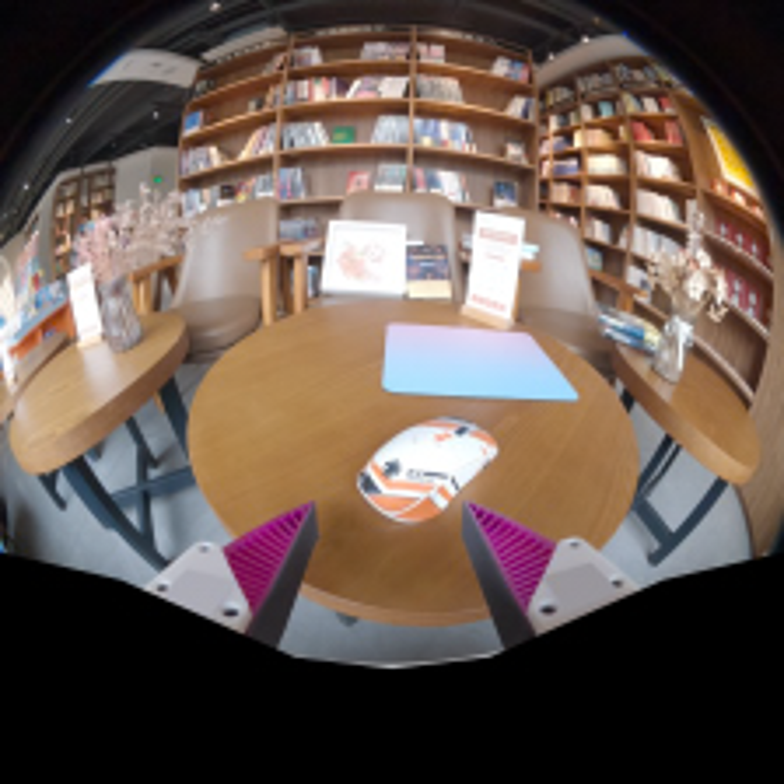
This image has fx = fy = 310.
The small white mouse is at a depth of 22.6 cm.
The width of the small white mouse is 6.4 cm.
